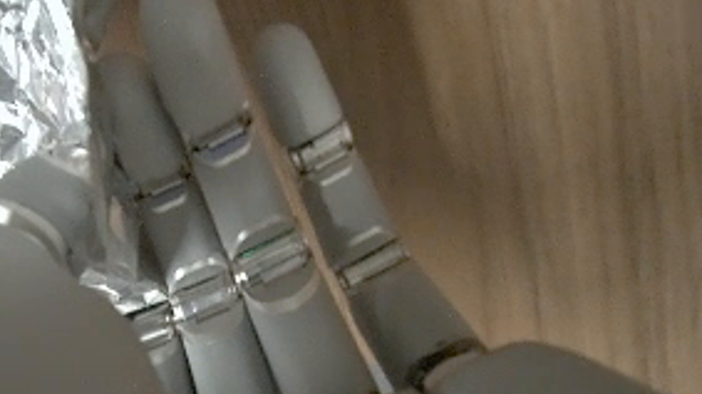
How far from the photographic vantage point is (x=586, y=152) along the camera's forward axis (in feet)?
0.534

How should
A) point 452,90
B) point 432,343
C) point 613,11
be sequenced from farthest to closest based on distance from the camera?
point 452,90, point 613,11, point 432,343

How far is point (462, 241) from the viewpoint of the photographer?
7.47 inches

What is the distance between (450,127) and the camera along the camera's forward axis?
0.181 meters

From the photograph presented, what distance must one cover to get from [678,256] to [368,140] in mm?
86

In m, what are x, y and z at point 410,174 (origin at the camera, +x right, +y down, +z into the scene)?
(0.017, -0.006, 0.193)

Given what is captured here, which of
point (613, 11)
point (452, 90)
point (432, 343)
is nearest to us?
point (432, 343)

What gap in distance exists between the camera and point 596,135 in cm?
16.1

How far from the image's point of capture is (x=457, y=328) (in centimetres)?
10.6

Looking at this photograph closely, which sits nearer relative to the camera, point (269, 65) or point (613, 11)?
point (269, 65)

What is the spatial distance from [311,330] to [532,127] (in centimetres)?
8.9

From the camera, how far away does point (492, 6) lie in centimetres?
16.5

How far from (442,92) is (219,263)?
9.3cm

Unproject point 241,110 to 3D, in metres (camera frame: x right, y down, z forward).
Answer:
(-0.022, -0.016, 0.113)

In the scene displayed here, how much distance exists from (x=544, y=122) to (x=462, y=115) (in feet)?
0.069

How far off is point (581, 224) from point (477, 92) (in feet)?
0.137

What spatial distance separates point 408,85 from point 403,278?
83 millimetres

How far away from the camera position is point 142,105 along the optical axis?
0.371ft

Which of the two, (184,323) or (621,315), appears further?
(621,315)

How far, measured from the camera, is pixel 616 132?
6.22 inches

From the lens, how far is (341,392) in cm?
10.2

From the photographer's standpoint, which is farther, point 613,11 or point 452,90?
point 452,90

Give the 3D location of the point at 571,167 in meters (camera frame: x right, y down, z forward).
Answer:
(0.052, -0.005, 0.166)
